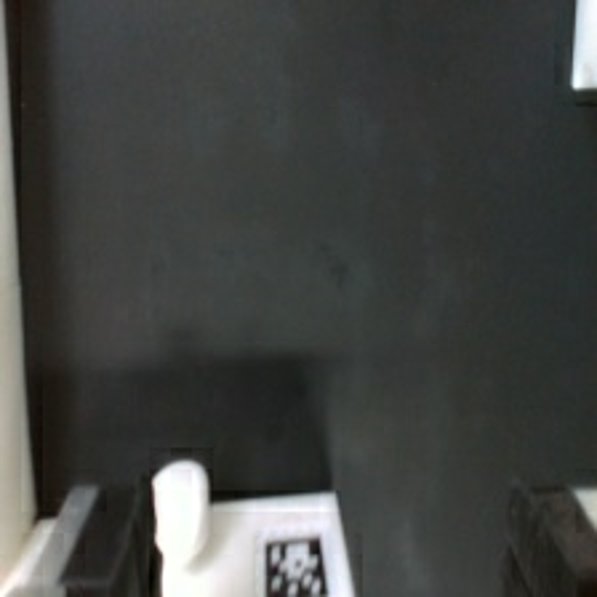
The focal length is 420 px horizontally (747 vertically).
Operator: Report the depth value at the surface at (577,227).
Robot: The depth of the surface at (577,227) is 16.5 cm.
Operator: The surface at (286,569) is less than 30 cm from camera, true?
Robot: Yes
Operator: What is the depth value of the surface at (401,387)?
Robot: Looking through the camera, the surface at (401,387) is about 16.7 cm away.
Operator: How much distance lies between the surface at (401,387) and the surface at (286,569), point to point?
Robot: As the crow flies, the surface at (401,387) to the surface at (286,569) is 6.0 cm.
Operator: What distance is there between the surface at (171,443) and the surface at (267,329)?
Robot: Between the surface at (171,443) and the surface at (267,329), the distance is 4.4 cm.
Operator: The surface at (577,227) and the surface at (163,395): distance?
Robot: A string stretched from the surface at (577,227) to the surface at (163,395) would measure 16.4 cm.
Operator: What is the distance between the camera and the surface at (163,395)?
Robot: The camera is separated from the surface at (163,395) by 15.9 cm.
